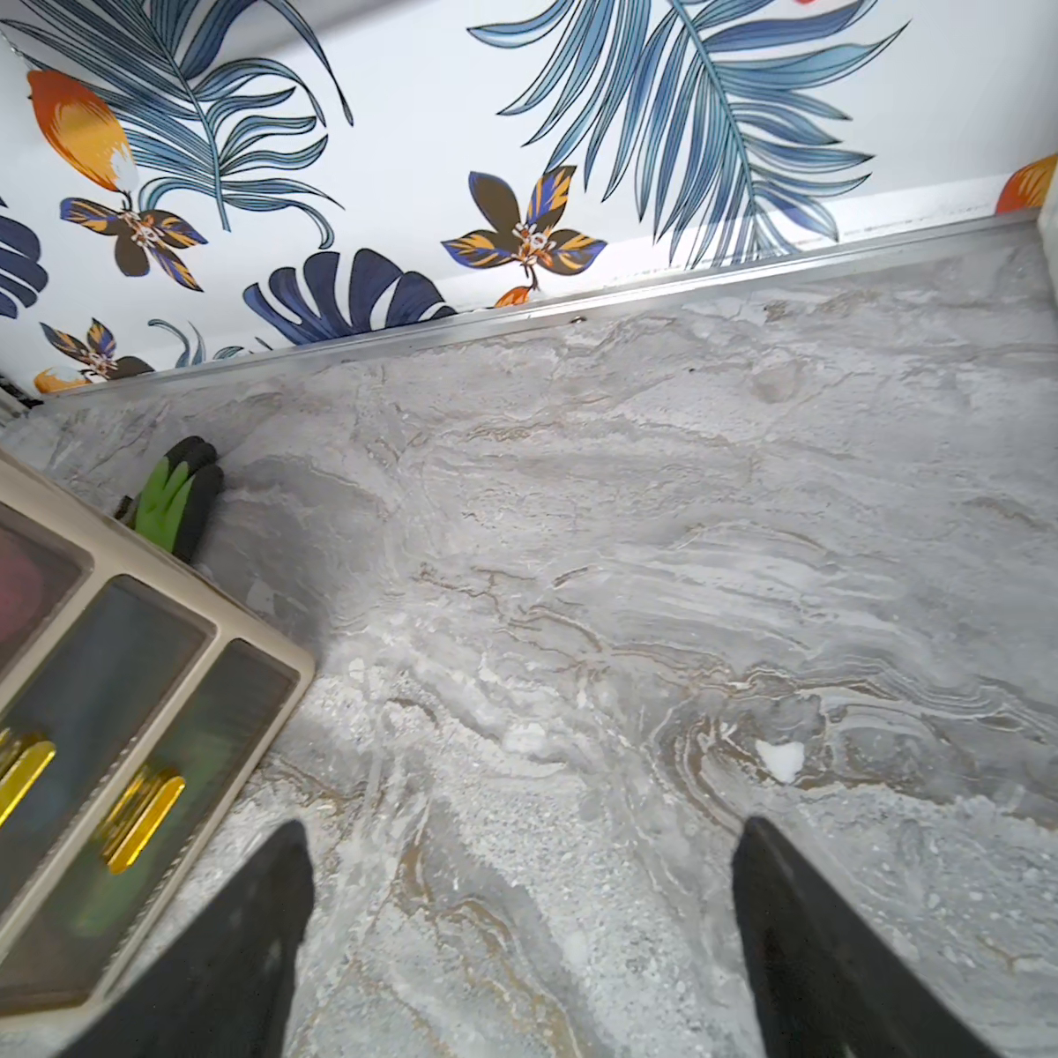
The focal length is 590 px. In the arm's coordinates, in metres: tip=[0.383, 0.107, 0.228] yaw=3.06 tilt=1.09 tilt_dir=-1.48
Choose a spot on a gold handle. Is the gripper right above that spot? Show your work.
Gold handle: pixel (151, 795)
Spot straight below the gripper: (674, 918)
Error right in the picture ≈ -0.256 m
Error up in the picture ≈ 0.047 m
Picture right, in the arm's axes = (cos(yaw), sin(yaw)) = (cos(3.06), sin(3.06)) = (-0.997, 0.082)
Picture up, in the arm's axes = (-sin(yaw), cos(yaw)) = (-0.082, -0.997)
Move = error right × picture right + error up × picture up = -0.256 × (-0.997, 0.082) + 0.047 × (-0.082, -0.997) = (0.251, -0.068) m
Goal = tip + move = (0.383, 0.107) + (0.251, -0.068) = (0.634, 0.039) m
Distance to move = √(0.251² + (-0.068)²) = 0.260 m
Lined up (within 0.02 m)? 0.260 ≥ 0.02, so no
